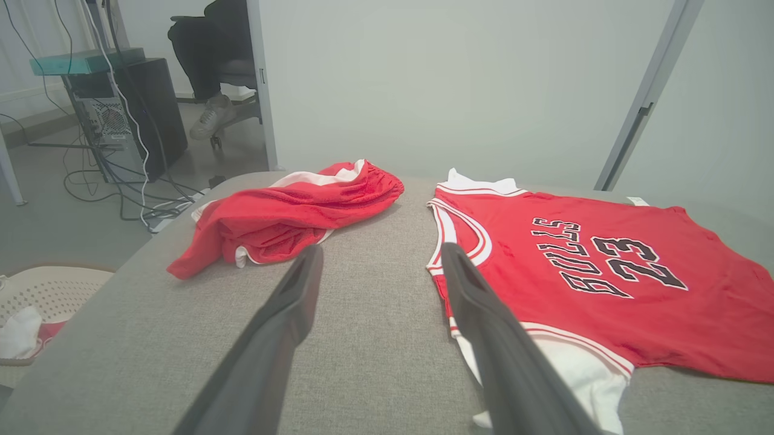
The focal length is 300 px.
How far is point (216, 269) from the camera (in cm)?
31.9
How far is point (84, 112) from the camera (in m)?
1.10
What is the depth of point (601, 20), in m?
0.66
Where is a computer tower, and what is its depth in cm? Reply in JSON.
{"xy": [121, 115], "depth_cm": 111.2}
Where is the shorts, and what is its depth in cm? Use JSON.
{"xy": [290, 218], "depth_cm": 31.1}
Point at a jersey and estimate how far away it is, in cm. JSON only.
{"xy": [592, 272], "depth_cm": 33.5}
